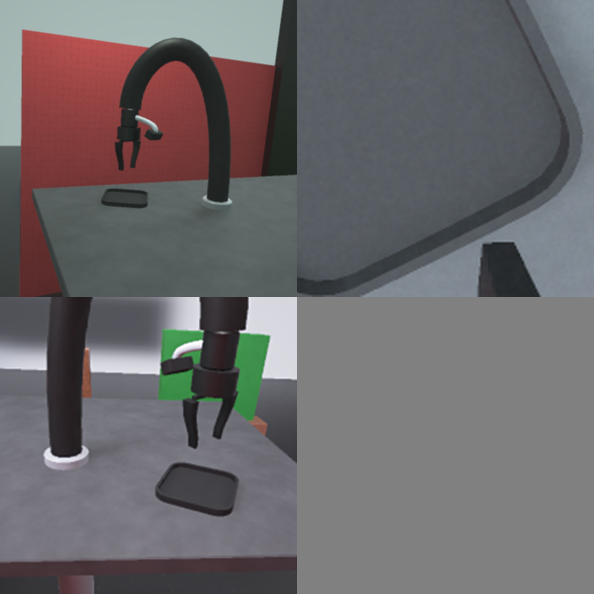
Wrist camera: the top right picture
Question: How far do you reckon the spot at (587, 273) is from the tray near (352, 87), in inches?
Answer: 5.3 inches

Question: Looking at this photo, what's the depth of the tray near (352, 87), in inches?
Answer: Roughly 8.0 inches.

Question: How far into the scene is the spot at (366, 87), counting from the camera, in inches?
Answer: It's 8.0 inches away.

